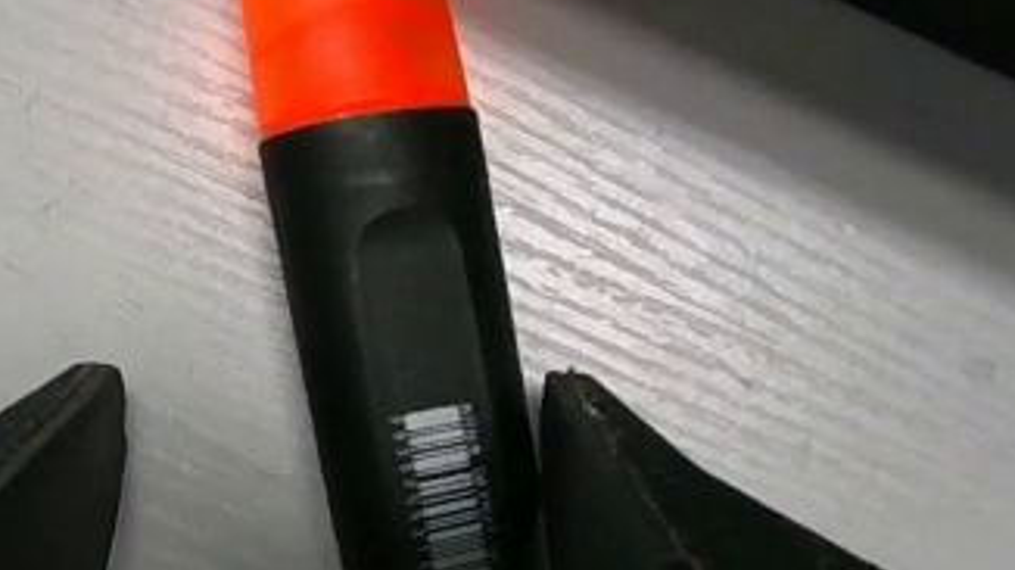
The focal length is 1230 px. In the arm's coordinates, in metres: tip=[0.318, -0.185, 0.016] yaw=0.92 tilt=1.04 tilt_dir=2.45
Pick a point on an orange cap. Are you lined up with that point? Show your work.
Orange cap: at (347, 14)
Where the gripper would land if it went straight down: (325, 398)
Error right in the picture ~ 0.002 m
Error up in the picture ~ 0.044 m
Picture right, in the arm's axes = (cos(yaw), sin(yaw)) = (cos(0.92), sin(0.92)) = (0.606, 0.796)
Picture up, in the arm's axes = (-sin(yaw), cos(yaw)) = (-0.796, 0.606)
Move = error right * picture right + error up * picture up = 0.002 * (0.606, 0.796) + 0.044 * (-0.796, 0.606) = (-0.034, 0.028) m
New position = tip + move = (0.318, -0.185) + (-0.034, 0.028) = (0.284, -0.157) m
Distance to move = sqrt((-0.034)**2 + 0.028**2) = 0.044 m
Lined up (within 0.02 m)? 0.044 >= 0.02, so no
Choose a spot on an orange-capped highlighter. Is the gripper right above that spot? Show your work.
Orange-capped highlighter: at (375, 169)
Where the gripper would land if it went straight down: (325, 398)
Error right in the picture ~ 0.005 m
Error up in the picture ~ 0.025 m
Picture right, in the arm's axes = (cos(yaw), sin(yaw)) = (cos(0.92), sin(0.92)) = (0.606, 0.796)
Picture up, in the arm's axes = (-sin(yaw), cos(yaw)) = (-0.796, 0.606)
Move = error right * picture right + error up * picture up = 0.005 * (0.606, 0.796) + 0.025 * (-0.796, 0.606) = (-0.017, 0.019) m
New position = tip + move = (0.318, -0.185) + (-0.017, 0.019) = (0.301, -0.166) m
Distance to move = sqrt((-0.017)**2 + 0.019**2) = 0.025 m
Lined up (within 0.02 m)? 0.025 >= 0.02, so no
